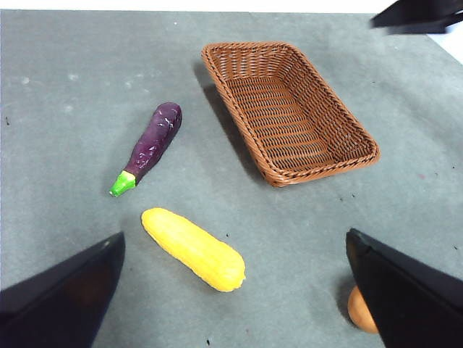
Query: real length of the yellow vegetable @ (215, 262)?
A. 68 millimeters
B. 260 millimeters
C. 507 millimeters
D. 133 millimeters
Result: D. 133 millimeters
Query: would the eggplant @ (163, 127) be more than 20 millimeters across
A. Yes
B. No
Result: A. Yes
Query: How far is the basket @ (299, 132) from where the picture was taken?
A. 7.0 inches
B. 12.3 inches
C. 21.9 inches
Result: C. 21.9 inches
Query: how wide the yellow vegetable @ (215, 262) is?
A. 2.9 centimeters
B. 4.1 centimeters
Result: B. 4.1 centimeters
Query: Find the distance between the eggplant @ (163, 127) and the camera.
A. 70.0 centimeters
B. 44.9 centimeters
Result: B. 44.9 centimeters
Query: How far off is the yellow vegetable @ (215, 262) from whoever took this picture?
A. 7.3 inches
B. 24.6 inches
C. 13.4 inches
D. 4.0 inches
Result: C. 13.4 inches
